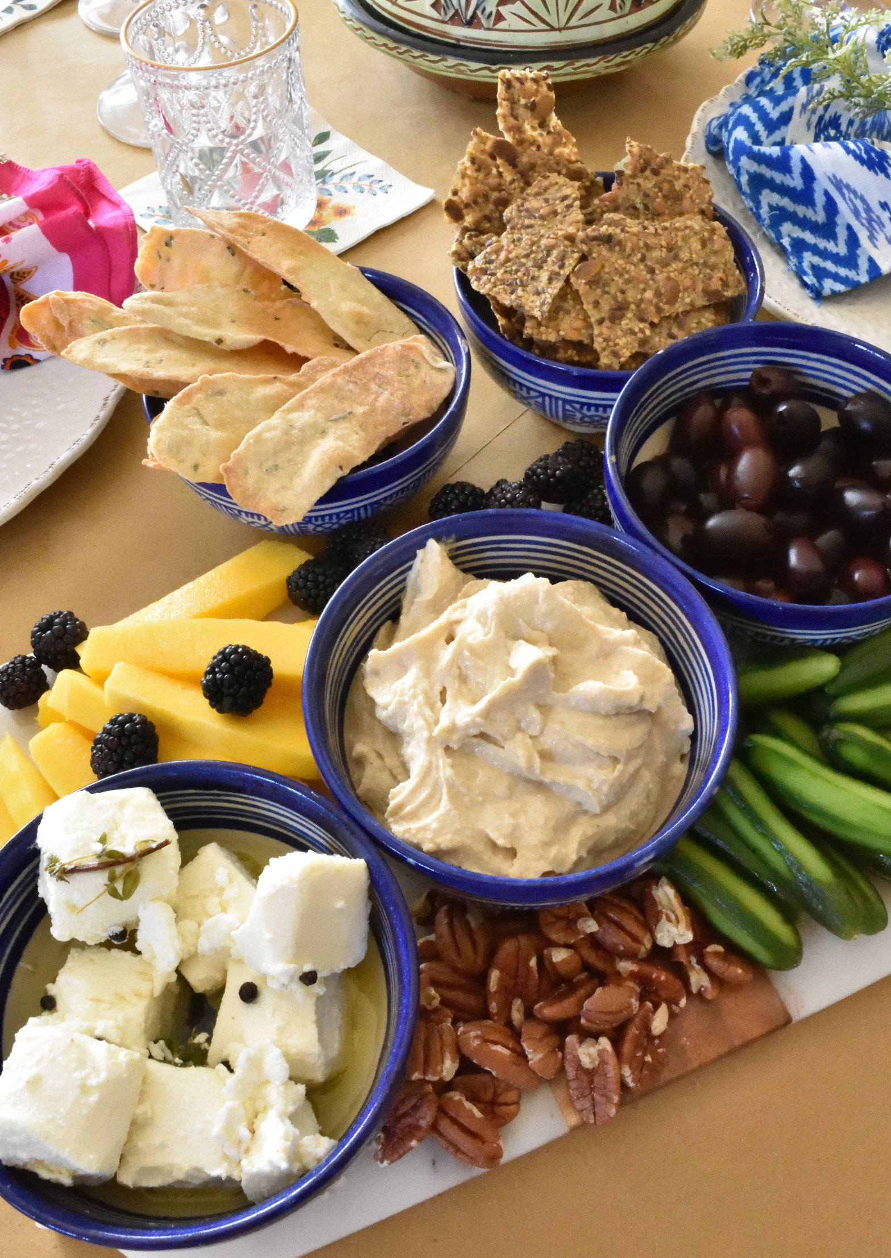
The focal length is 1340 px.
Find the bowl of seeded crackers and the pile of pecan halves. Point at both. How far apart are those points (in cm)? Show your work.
Bowl of seeded crackers: pixel (585, 259), depth ≈ 54.2 cm
Pile of pecan halves: pixel (545, 1009), depth ≈ 44.8 cm
Offset across the image ≈ 27.7 cm
Depth offset = 54.2 - 44.8 = 9.4 cm
Distance = √(offset across the image² + depth offset²) = √(27.7² + 9.4²) = 29.3 cm
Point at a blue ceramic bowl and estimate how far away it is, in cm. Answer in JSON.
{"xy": [511, 560], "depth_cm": 50.9}
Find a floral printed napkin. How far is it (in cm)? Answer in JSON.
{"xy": [336, 189], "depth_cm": 73.1}
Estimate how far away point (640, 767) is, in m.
0.46
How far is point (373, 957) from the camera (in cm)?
43.8
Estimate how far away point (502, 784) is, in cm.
44.9
